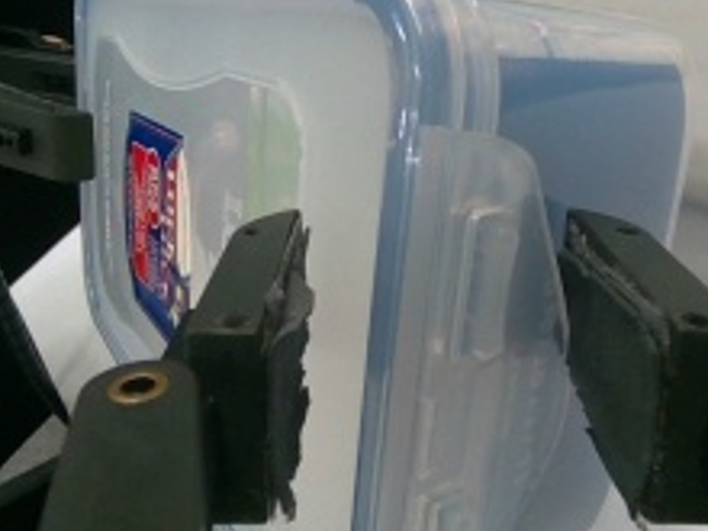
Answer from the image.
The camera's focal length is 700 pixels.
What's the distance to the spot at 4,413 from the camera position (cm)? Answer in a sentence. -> The camera is separated from the spot at 4,413 by 124.9 cm.
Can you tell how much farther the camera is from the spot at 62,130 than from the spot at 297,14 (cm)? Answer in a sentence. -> The depth gap between the spot at 297,14 and the farther spot at 62,130 is 10.9 cm.
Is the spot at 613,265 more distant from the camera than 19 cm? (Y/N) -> N
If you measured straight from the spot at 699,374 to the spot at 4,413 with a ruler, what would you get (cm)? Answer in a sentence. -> The straight-line distance between the spot at 699,374 and the spot at 4,413 is 136.5 cm.
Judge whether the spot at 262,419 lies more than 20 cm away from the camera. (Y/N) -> N
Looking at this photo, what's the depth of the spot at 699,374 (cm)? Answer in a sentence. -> The image puts the spot at 699,374 at a depth of 7.1 cm.
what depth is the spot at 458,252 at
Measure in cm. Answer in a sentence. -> From the lens, the spot at 458,252 is about 8.9 cm away.
